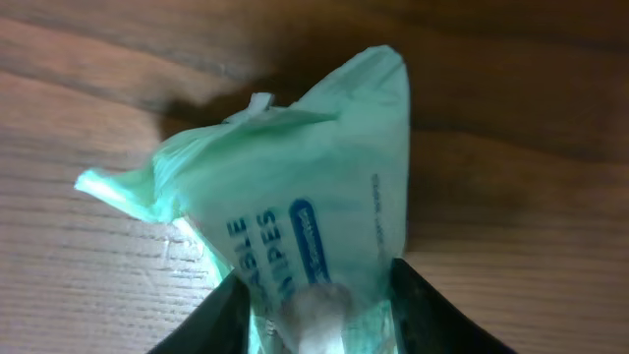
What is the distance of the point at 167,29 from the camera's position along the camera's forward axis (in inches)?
3.31

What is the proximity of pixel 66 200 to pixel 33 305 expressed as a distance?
4.5cm

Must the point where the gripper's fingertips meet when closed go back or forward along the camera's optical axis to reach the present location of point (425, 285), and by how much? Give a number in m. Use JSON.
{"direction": "back", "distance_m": 0.019}

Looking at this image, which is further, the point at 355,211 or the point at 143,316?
the point at 143,316

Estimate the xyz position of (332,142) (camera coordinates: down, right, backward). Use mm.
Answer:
(-8, 5, -81)

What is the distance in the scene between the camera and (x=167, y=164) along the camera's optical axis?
0.276 ft

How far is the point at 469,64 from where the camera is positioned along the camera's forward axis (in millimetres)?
88

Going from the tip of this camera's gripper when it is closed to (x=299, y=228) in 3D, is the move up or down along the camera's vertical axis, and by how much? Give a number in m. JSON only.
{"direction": "up", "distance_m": 0.021}

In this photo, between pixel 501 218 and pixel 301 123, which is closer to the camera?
pixel 301 123

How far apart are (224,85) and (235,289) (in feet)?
0.180

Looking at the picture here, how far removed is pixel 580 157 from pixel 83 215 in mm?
157

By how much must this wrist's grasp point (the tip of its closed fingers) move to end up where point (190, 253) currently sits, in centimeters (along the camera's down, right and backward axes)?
(-0.9, -4.0, -1.1)

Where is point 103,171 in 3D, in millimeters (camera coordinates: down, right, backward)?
(-1, -63, -96)

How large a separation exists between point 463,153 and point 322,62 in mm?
50

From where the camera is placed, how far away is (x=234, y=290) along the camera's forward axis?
3.13 inches

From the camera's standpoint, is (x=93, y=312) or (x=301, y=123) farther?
(x=93, y=312)

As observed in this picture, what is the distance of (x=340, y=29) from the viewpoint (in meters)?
0.085

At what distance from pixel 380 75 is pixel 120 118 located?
0.074 metres

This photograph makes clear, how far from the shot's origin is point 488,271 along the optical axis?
110mm

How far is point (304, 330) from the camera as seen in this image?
0.086 metres

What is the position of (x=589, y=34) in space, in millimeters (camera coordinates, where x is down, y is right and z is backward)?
(-38, 76, -86)

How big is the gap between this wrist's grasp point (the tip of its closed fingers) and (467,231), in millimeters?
55

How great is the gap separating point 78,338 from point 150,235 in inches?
2.13

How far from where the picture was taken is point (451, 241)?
106mm

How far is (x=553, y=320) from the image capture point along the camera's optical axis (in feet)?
0.384
